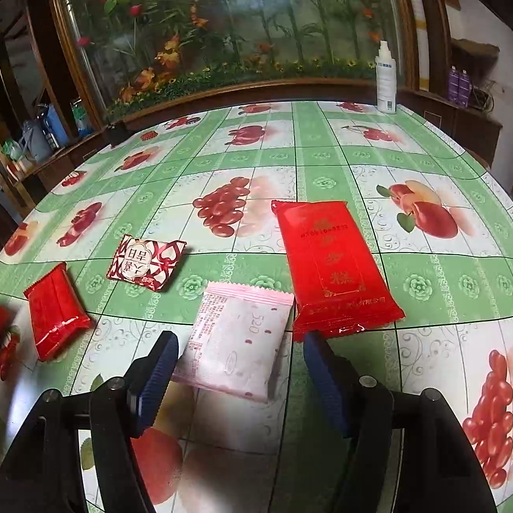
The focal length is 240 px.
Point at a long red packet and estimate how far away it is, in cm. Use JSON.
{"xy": [335, 268], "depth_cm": 13.5}
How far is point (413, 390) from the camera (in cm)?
9.1
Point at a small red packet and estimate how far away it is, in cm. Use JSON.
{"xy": [53, 311], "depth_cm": 15.9}
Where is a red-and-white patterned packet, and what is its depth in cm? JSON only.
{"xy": [144, 262], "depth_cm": 17.4}
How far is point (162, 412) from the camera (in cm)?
11.2
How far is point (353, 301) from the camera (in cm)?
12.1
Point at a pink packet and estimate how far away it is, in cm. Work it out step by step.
Position in the image: (233, 343)
Edge pixels: (193, 328), (280, 348)
Apparent size = sqrt((280 - 193)^2 + (348 - 328)^2) = 89 px
True size: about 4.7 cm
Distance from the camera = focal length * true size / apparent size = 240 * 4.7 / 89 = 12.7 cm
